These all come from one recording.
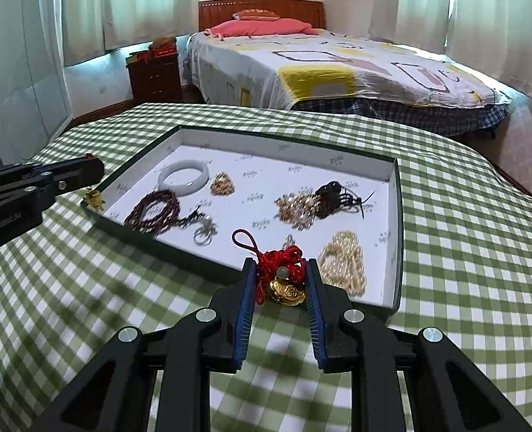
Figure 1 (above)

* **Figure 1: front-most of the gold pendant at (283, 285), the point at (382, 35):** gold pendant at (283, 285)
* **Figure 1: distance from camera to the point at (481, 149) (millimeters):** 1188
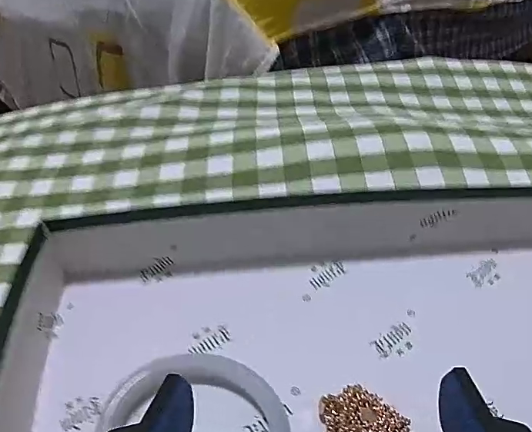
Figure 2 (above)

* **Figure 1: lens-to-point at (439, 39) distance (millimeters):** 1117
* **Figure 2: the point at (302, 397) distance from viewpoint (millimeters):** 161
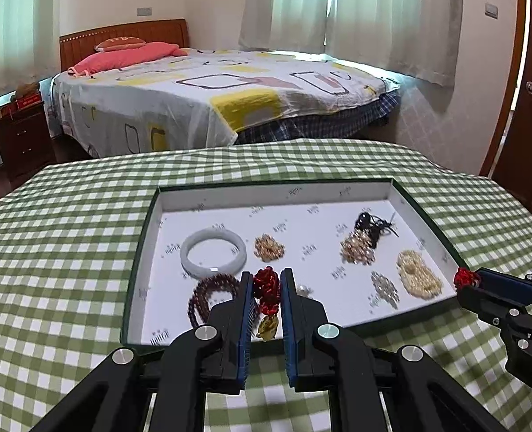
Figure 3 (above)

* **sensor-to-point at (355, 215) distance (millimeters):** 350
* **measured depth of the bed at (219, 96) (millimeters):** 587
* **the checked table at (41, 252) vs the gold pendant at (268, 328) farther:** checked table
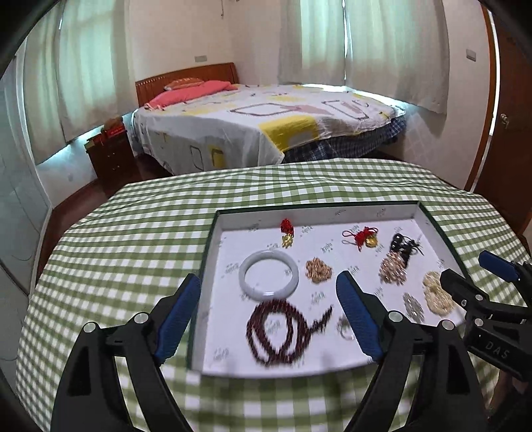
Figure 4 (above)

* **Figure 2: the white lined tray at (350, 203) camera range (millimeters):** 195
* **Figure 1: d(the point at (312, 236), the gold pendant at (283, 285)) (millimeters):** 140
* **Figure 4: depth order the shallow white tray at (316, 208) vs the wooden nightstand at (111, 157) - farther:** wooden nightstand
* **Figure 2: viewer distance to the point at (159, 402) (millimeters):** 100
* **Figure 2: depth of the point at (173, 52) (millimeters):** 467
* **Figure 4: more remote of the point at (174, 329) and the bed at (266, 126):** bed at (266, 126)
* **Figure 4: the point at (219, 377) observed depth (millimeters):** 147
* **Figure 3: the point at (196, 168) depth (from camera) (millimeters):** 443
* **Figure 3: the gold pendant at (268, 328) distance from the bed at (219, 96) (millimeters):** 580
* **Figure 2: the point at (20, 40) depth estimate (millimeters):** 827
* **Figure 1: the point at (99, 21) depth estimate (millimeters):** 1415
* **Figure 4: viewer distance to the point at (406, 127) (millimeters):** 1244
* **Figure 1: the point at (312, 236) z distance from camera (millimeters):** 249
